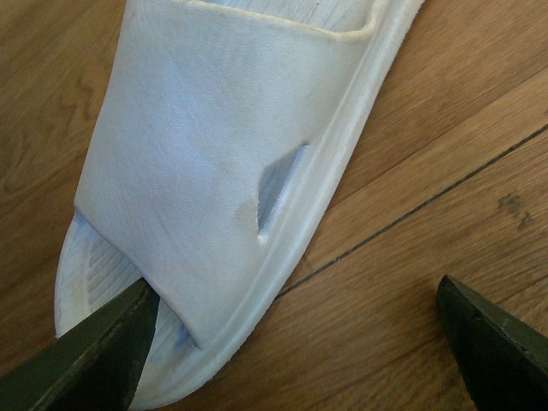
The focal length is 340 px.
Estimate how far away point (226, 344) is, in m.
0.108
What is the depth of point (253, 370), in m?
0.118
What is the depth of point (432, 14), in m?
0.133
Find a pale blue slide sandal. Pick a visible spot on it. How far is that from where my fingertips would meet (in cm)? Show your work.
Where the fingertips would meet: pixel (300, 285), depth ≈ 10.0 cm
Pale blue slide sandal: pixel (214, 171), depth ≈ 9.3 cm
Ahead = object depth − fingertip depth = 9.3 − 10.0 = -0.7 cm
Right of the fingertips ≈ -2.4 cm
Down from the fingertips ≈ -3.3 cm
Straight-line distance = √(ahead² + right² + down²) = √((-0.7)² + (-2.4)² + (-3.3)²) = 4.1 cm
